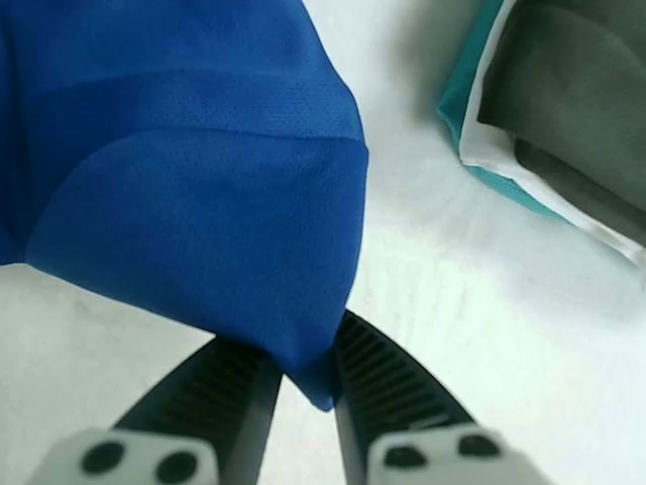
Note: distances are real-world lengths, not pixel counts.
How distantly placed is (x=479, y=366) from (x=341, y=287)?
0.385 ft

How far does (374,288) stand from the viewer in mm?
196

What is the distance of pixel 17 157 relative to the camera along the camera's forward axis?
154 mm

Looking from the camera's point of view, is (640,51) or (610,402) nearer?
(640,51)

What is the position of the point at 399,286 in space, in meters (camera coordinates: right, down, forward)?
(0.035, 0.022, 0.197)

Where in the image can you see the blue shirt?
[203,182]

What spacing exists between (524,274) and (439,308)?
0.041 m

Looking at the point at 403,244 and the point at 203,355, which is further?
the point at 403,244

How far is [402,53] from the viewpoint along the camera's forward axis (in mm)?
184

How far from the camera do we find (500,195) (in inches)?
7.74

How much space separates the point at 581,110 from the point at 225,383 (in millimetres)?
123

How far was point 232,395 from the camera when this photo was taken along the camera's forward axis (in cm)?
9.4

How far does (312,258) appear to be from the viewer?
11.9 cm

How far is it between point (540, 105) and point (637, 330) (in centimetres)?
14.1

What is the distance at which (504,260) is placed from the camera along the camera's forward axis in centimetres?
20.1

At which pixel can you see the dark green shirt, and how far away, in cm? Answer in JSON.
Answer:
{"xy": [575, 82], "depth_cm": 13.3}

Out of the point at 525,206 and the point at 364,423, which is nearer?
the point at 364,423

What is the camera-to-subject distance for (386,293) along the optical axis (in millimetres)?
197

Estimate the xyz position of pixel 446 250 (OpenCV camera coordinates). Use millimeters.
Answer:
(56, 6, 197)
